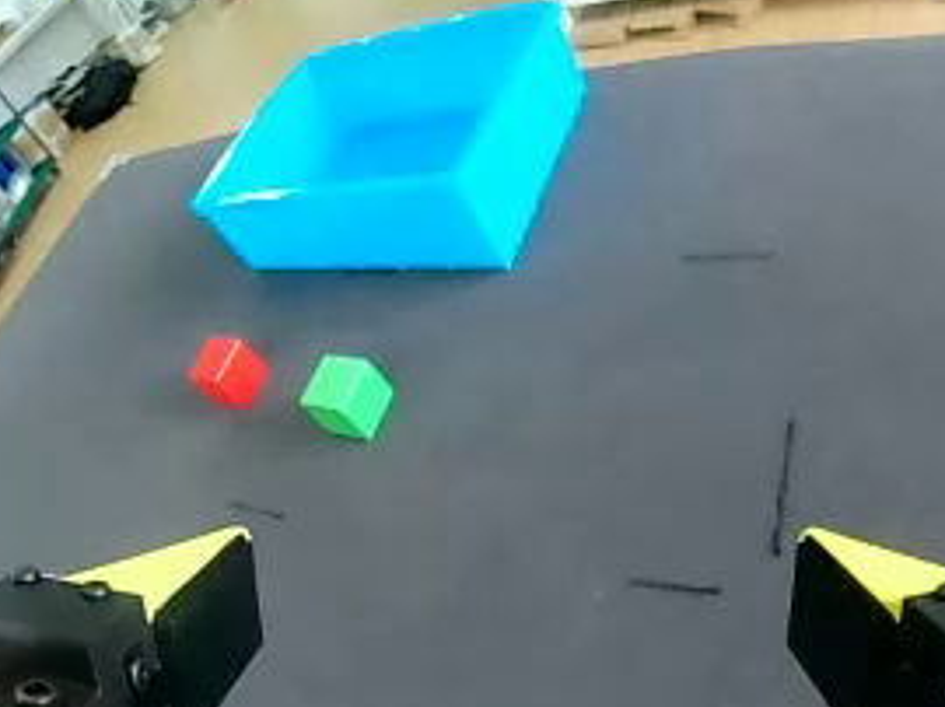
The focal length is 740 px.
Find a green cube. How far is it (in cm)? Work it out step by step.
Position in the image: (348, 397)
Opposite edges: (311, 374), (386, 419)
Size in the image = sqrt((386 - 311)^2 + (419 - 374)^2) = 87 px
Physical size: about 4.5 cm
Distance from the camera = focal length * physical size / size in the image = 740 * 4.5 / 87 = 38.3 cm
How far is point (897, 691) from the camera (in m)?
0.072
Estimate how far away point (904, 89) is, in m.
0.383
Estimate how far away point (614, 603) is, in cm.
26.3
